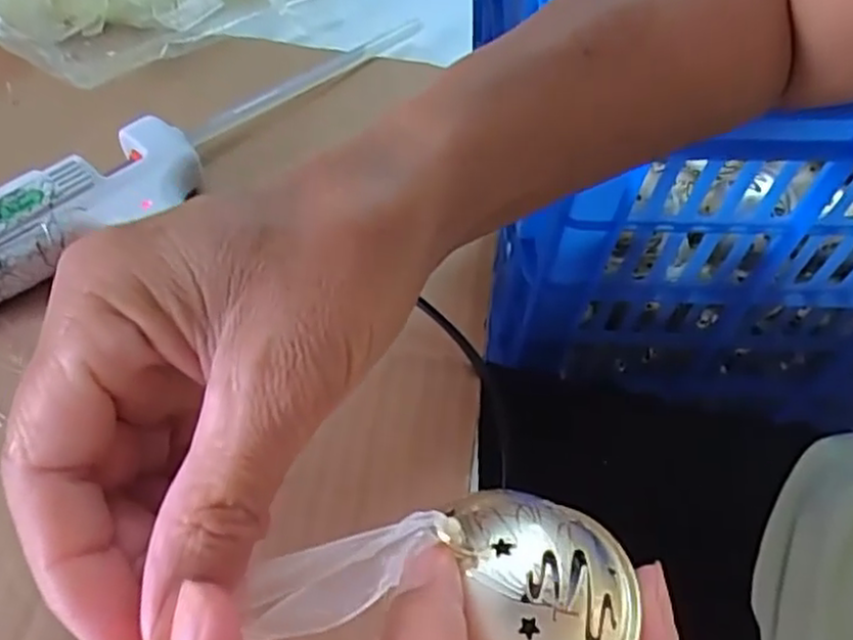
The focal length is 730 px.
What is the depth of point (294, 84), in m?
0.346
